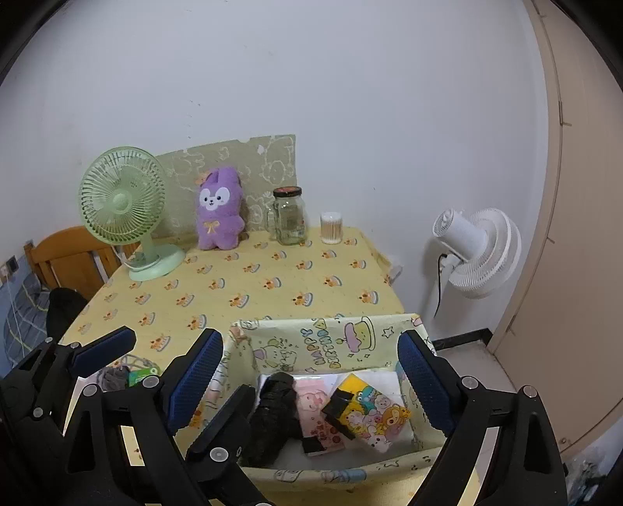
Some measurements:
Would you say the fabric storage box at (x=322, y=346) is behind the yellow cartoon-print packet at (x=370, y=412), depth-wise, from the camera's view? yep
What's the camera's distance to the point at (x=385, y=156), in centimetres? Somewhere near 61.5 cm.
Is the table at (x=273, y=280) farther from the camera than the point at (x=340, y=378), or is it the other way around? The table at (x=273, y=280) is more distant.
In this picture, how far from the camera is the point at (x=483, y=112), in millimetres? Roughly 517 mm.
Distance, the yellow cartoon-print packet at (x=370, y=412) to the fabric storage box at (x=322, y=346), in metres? I get 0.087 m.
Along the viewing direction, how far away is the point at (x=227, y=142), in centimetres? Estimated at 57.2 cm.
